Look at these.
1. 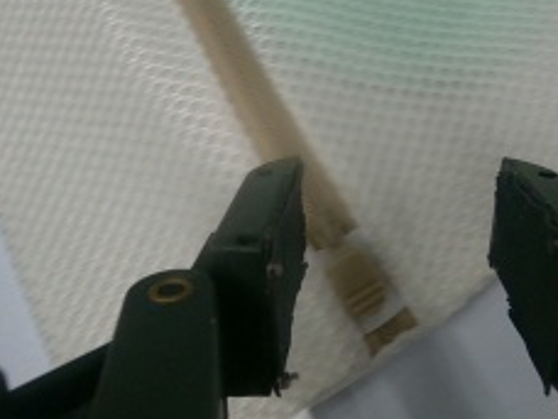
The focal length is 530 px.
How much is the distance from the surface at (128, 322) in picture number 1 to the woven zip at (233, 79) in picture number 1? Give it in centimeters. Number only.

10.9

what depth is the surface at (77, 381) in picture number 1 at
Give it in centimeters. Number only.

6.9

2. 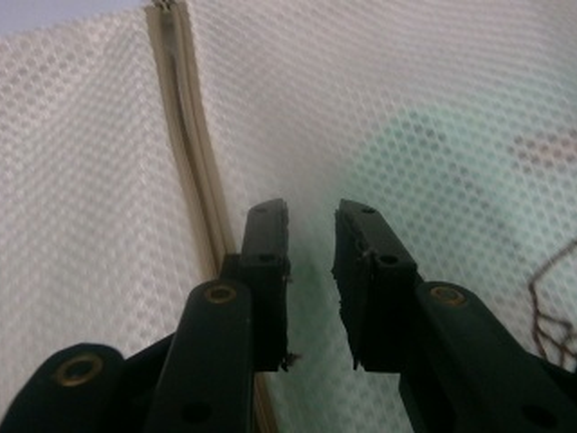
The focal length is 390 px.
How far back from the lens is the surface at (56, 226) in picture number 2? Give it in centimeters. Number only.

12.6

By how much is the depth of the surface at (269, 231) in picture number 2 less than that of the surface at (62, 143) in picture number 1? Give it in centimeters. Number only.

8.2

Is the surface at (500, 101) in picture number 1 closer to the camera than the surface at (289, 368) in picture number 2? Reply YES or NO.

NO

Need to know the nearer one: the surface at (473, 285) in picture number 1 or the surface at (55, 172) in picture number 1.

surface at (473, 285) in picture number 1

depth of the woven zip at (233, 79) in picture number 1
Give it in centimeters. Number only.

16.3

